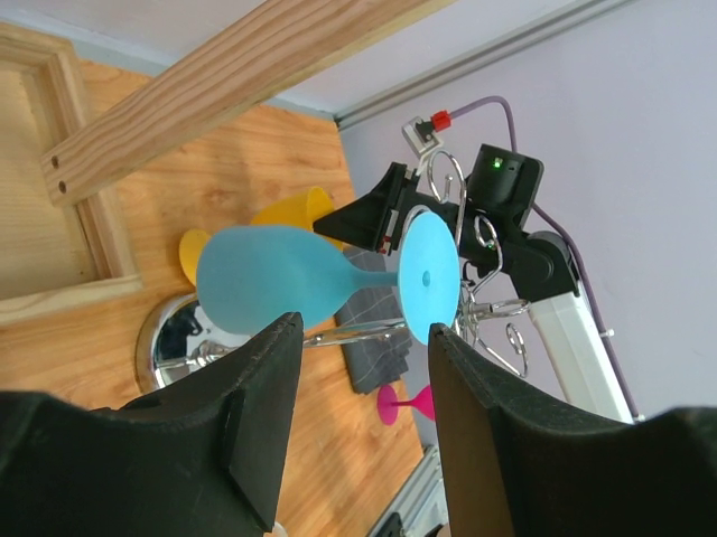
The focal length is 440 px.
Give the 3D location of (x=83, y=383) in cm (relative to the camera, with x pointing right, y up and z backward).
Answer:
(-25.4, -10.0, -39.0)

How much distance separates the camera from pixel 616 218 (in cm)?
71.5

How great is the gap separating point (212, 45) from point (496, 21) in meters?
0.574

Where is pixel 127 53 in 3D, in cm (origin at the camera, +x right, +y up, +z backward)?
(-27.7, 25.5, -50.2)

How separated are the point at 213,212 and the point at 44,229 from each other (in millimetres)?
204

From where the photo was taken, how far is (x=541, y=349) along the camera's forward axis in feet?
2.640

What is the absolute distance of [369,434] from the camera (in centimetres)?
75.2

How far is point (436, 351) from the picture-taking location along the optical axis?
12.8 centimetres

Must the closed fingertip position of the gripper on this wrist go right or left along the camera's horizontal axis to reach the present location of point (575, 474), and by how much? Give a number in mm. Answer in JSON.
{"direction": "right", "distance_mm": 25}

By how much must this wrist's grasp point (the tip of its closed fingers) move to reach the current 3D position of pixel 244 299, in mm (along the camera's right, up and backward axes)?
(-80, 0, -145)

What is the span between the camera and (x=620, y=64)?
681 millimetres

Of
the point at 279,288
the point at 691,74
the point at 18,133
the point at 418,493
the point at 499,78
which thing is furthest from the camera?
the point at 418,493

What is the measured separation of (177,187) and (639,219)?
2.270 ft

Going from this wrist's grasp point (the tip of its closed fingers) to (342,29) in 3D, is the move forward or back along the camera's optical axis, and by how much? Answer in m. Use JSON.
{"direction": "forward", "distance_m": 0.084}

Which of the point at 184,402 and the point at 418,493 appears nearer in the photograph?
the point at 184,402

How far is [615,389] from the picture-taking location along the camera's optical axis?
0.450 meters

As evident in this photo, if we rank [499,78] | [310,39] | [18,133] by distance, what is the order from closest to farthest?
1. [310,39]
2. [18,133]
3. [499,78]

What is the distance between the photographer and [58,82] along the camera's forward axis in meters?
0.385

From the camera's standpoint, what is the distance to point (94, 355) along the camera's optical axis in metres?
0.404

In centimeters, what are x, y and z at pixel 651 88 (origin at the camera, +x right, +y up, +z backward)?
(44.1, 28.4, -66.6)

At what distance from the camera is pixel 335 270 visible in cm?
27.9

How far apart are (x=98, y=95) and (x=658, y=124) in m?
0.768

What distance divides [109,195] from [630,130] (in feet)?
2.408

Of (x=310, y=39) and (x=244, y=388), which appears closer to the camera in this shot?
(x=244, y=388)

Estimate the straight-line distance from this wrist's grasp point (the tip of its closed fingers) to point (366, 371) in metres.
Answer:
0.621

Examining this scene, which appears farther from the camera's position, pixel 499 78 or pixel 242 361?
pixel 499 78

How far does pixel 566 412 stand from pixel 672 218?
0.760m
